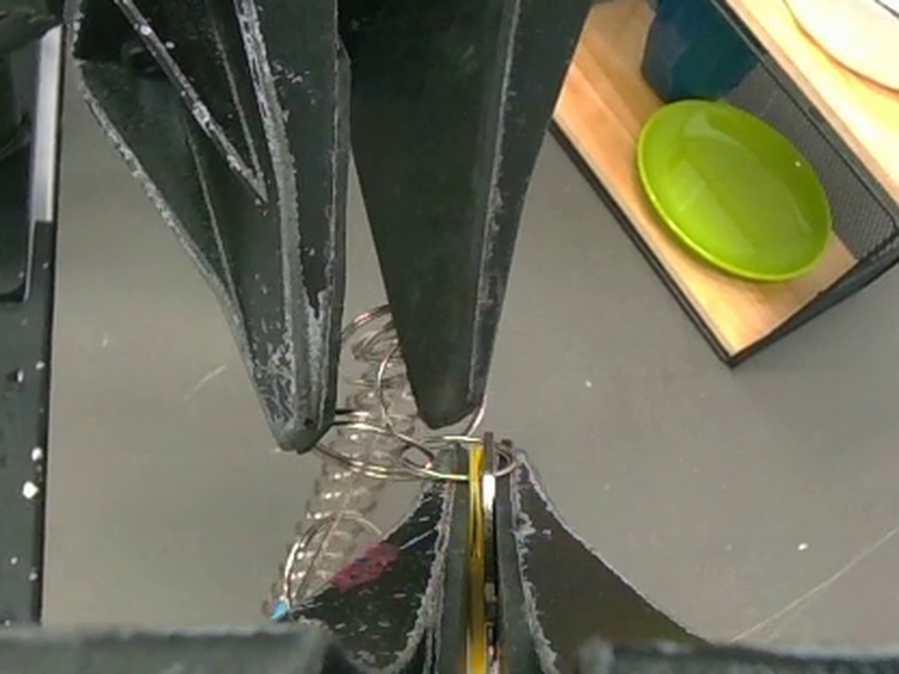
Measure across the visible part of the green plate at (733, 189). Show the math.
Actual size ≈ 14.9 cm
Edges: (656, 112), (810, 267)
Size in the image = √((810 - 656)² + (267 - 112)²) = 218 px
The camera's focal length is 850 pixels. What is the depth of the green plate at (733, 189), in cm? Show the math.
Depth = focal length × actual size / size in the image = 850 × 14.9 / 218 = 58.1 cm
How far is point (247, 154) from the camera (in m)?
0.13
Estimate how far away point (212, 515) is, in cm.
39.5
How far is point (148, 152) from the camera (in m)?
0.15
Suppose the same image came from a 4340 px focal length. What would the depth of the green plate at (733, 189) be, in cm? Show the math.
Depth = focal length × actual size / size in the image = 4340 × 14.9 / 218 = 296.6 cm
